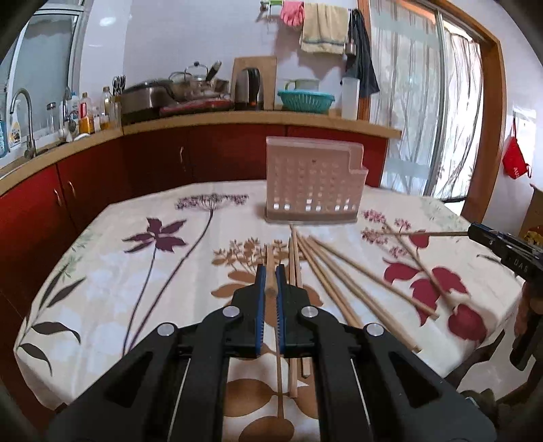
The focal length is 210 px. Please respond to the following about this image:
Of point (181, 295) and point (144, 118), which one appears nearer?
point (181, 295)

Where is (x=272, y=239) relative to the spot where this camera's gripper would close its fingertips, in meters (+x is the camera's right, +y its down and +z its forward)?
(0.002, -0.003, 0.208)

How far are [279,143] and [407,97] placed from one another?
4.782 ft

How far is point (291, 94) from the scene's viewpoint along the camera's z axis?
2.762 ft

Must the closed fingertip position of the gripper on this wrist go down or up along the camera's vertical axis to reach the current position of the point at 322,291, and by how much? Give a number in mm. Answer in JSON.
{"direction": "down", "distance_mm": 53}

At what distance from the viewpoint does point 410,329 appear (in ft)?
0.586

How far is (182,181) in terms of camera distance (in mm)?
791

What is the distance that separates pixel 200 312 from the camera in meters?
0.207

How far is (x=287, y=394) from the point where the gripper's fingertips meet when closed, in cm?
11.6

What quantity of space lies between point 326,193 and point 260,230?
131 millimetres

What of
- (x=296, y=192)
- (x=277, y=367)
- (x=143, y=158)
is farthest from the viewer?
(x=143, y=158)

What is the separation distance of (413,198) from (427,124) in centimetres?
115.8

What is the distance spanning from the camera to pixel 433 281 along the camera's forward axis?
236mm

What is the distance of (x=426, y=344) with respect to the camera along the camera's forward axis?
15.6 centimetres

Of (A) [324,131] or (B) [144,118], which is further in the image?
(B) [144,118]

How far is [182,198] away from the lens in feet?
1.540

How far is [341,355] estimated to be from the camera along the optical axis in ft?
0.180

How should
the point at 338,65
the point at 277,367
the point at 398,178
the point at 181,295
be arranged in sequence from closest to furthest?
the point at 277,367 → the point at 181,295 → the point at 338,65 → the point at 398,178

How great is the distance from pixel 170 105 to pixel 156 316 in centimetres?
95.9

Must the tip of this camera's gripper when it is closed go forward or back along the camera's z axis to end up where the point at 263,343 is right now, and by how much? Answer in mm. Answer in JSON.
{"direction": "forward", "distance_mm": 50}

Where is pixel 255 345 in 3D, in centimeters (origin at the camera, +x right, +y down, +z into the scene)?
(-0.6, 4.5, 6.5)

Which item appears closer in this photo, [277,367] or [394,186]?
[277,367]

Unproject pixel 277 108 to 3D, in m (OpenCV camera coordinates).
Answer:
(0.036, -0.626, 1.062)

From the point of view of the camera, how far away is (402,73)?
1000 mm

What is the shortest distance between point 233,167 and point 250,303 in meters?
0.704

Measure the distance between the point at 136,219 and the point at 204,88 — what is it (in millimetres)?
701

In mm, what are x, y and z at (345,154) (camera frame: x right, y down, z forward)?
(123, -106, 316)
